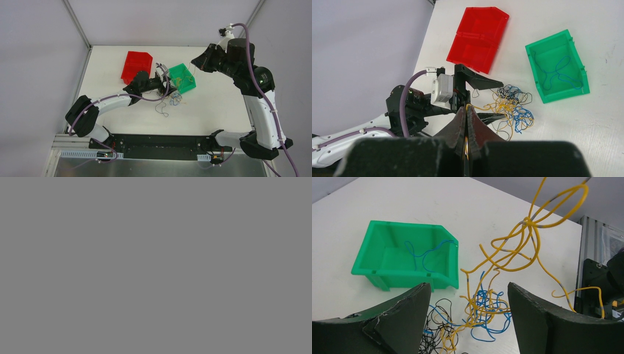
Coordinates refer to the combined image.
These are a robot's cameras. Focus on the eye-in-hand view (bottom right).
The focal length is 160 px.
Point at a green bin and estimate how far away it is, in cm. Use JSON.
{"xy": [367, 263], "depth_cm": 28.9}
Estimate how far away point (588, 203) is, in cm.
56.0
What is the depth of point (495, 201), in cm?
54.1
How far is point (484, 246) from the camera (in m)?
0.432
